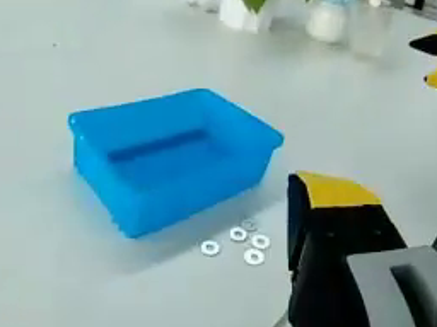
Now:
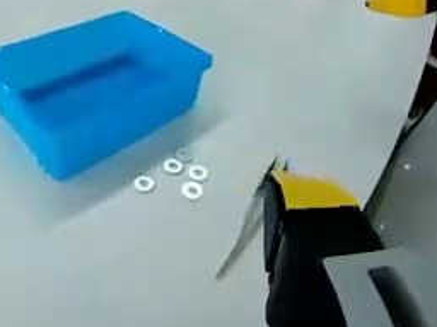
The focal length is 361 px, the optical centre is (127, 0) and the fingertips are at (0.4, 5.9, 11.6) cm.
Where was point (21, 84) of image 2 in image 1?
[105, 147]
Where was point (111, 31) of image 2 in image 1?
[190, 106]
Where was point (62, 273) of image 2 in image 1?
[125, 321]
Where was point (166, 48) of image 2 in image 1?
[240, 125]
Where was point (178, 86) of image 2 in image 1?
[248, 160]
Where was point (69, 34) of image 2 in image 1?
[151, 105]
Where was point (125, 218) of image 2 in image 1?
[191, 278]
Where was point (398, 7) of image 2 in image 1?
out of view
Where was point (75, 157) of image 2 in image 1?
[149, 218]
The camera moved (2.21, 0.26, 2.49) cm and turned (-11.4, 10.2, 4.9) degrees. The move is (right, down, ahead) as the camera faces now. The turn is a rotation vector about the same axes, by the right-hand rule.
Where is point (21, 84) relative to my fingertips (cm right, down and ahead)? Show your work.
In image 1: (105, 147)
Lens distortion: too large to triangulate
Estimated depth ≈ 31.5 cm
Right of the camera ≈ -9.7 cm
Down from the camera ≈ 7.7 cm
Offset = (right, down, depth) − fingertips = (-9.7, 7.7, 31.5) − (0.4, 5.9, 11.6) = (-10.1, 1.8, 19.9) cm
Would the fingertips close on that exact spot? no
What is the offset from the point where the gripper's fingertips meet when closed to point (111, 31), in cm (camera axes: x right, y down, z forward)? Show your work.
In image 1: (190, 106)
Lens distortion: too large to triangulate
Estimated depth ≈ 37.4 cm
Right of the camera = (x − centre x) × depth / focal length = (111 − 127) × 37.4 / 361 = -1.7 cm
Down from the camera = (y − centre y) × depth / focal length = (31 − 0) × 37.4 / 361 = 3.2 cm
Offset = (right, down, depth) − fingertips = (-1.7, 3.2, 37.4) − (0.4, 5.9, 11.6) = (-2.1, -2.7, 25.8) cm
Would the fingertips close on that exact spot? no
